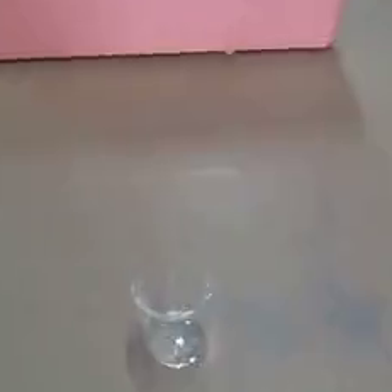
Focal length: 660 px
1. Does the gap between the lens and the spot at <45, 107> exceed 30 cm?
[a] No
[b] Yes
b
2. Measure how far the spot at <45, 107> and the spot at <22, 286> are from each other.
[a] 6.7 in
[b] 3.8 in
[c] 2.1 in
a
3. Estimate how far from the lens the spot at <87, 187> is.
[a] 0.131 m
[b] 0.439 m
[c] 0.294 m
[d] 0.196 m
b
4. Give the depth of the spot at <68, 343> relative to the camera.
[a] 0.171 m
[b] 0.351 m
b
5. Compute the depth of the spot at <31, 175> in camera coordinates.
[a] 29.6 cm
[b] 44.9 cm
b
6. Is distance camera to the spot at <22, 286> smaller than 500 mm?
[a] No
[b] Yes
b
